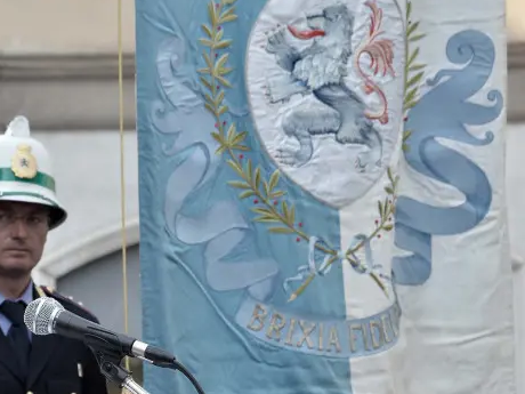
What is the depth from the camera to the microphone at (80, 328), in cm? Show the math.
Edges: (24, 317), (174, 357)
True size parallel to the image plane ~ 25.6 cm
Size in pixels = sqrt((174 - 24)**2 + (357 - 317)**2) = 155 px
Focal length ~ 2620 px
Depth = focal length * true size / size in pixels = 2620 * 25.6 / 155 = 432.7 cm
